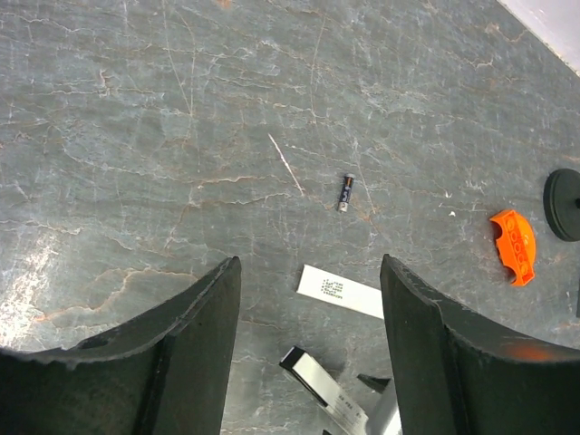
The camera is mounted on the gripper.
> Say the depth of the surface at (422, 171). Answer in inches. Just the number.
18.3
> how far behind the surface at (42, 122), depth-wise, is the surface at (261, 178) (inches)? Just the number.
2.7
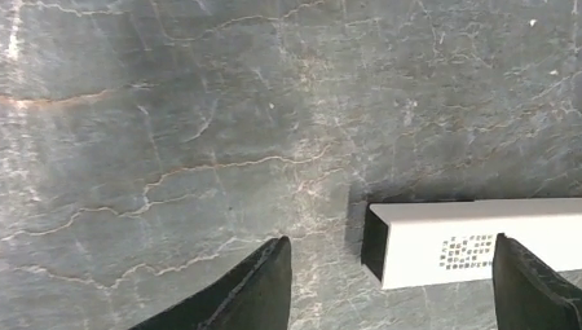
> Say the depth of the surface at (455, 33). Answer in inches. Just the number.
8.6
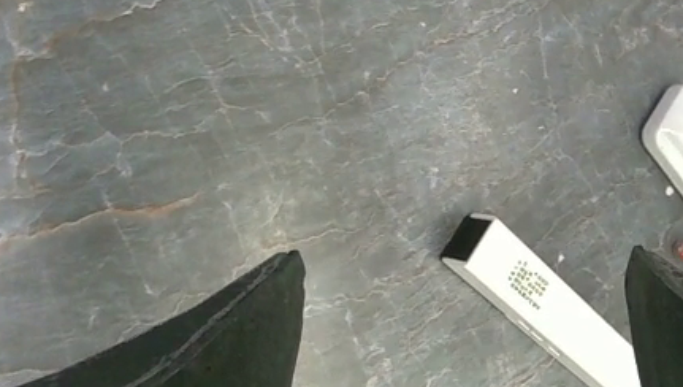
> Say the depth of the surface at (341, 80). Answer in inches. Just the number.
12.2
